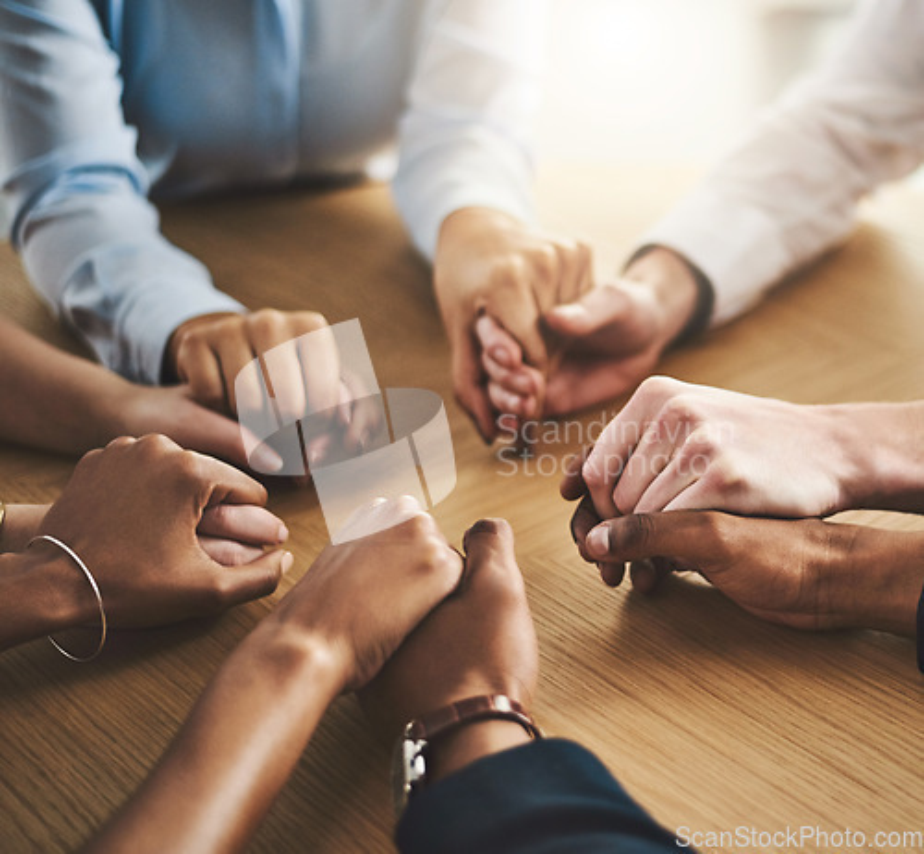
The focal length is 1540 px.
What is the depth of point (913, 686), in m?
0.77
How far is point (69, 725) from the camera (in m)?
0.76
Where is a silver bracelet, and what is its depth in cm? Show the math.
Pixel: (95, 592)
Opposite edges: (54, 536), (93, 658)
Size in the image = √((93 − 54)² + (658 − 536)²) = 128 px
Actual size ≈ 6.6 cm
Depth = focal length × actual size ÷ size in the image = 1540 × 6.6 ÷ 128 = 79.4 cm
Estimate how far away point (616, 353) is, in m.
1.04
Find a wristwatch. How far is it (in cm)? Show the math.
Pixel: (440, 727)
Opposite edges: (392, 771), (510, 697)
Size in the image = √((510 − 392)² + (771 − 697)²) = 139 px
Actual size ≈ 6.5 cm
Depth = focal length × actual size ÷ size in the image = 1540 × 6.5 ÷ 139 = 72.0 cm
